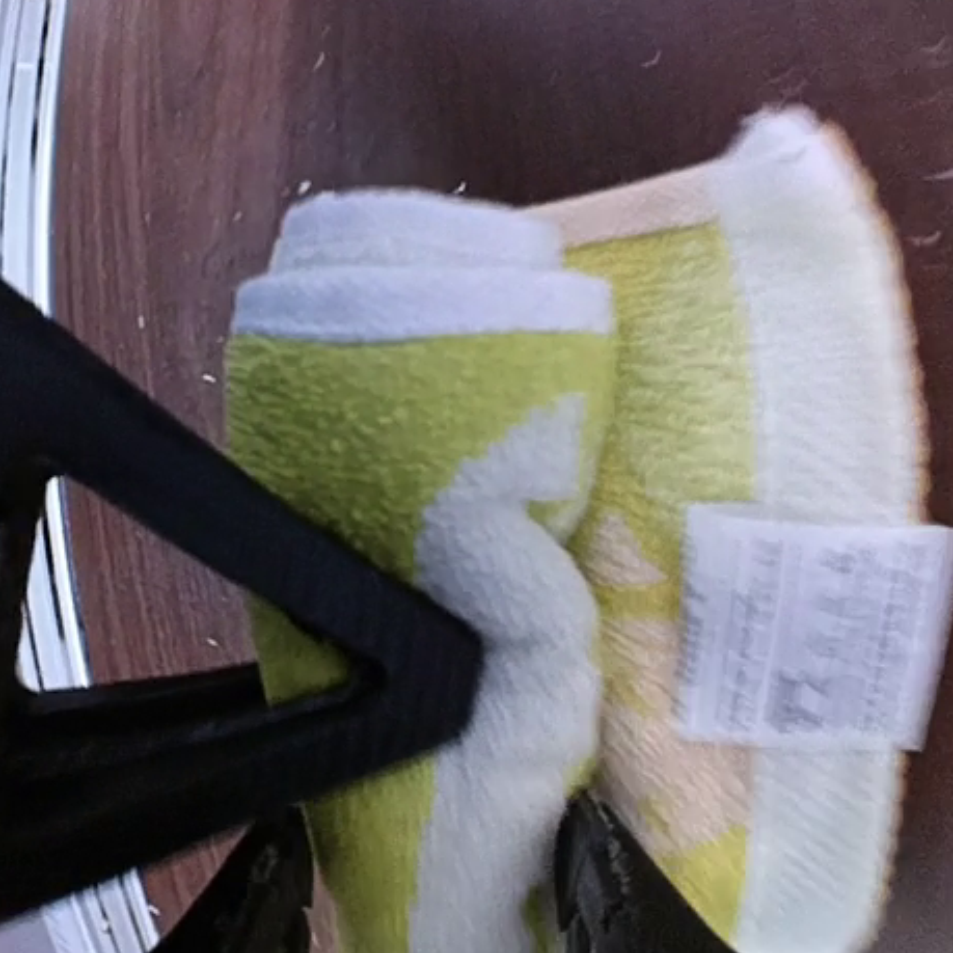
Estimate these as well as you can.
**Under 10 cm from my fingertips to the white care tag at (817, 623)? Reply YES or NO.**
YES

